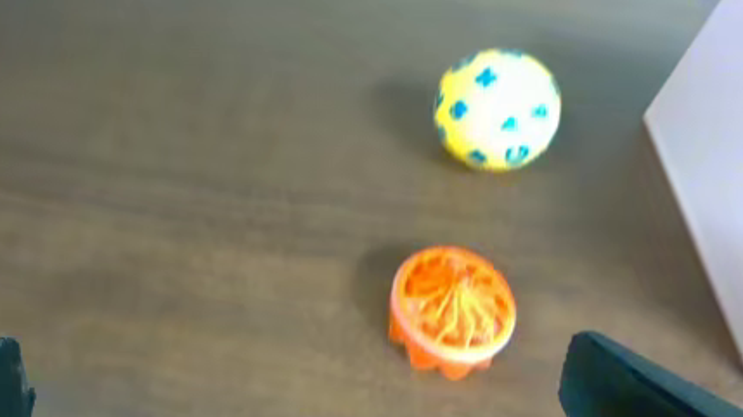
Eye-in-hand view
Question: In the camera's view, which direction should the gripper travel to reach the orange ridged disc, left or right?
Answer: right

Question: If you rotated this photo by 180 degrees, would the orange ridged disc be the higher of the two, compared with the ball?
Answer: yes

